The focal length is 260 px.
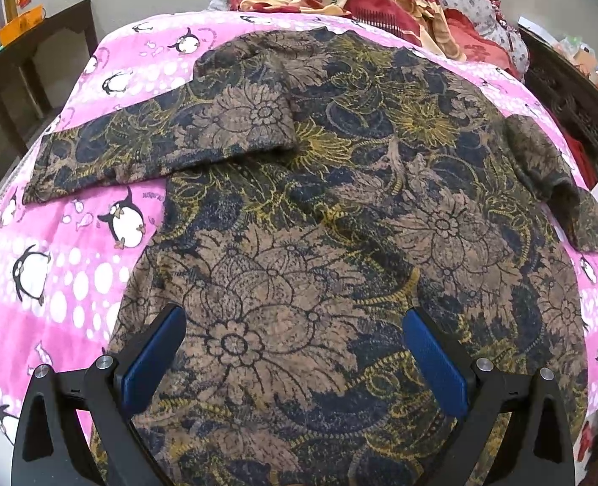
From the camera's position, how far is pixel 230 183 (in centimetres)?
19.8

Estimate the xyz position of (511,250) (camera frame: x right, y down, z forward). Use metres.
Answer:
(0.207, 0.008, 0.192)

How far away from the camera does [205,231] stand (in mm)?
177

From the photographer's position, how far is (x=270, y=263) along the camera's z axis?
0.172 meters

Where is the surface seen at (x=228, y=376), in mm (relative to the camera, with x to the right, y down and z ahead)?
(-41, 78, 134)

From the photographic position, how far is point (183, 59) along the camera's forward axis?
261 mm

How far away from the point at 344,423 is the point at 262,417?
47mm

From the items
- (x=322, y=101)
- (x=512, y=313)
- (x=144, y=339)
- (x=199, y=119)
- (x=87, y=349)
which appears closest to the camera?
(x=144, y=339)

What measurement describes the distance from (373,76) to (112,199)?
0.320 meters

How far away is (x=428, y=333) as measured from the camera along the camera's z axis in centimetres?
8.8

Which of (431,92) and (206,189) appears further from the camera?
(431,92)

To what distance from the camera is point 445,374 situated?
71 millimetres

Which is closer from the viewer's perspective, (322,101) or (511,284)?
(511,284)

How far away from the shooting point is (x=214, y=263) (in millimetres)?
168

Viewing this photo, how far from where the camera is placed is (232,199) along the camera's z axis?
19.1 cm

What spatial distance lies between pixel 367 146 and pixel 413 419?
23.2 cm

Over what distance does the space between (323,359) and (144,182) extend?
0.201 meters

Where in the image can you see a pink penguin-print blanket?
(56, 266)
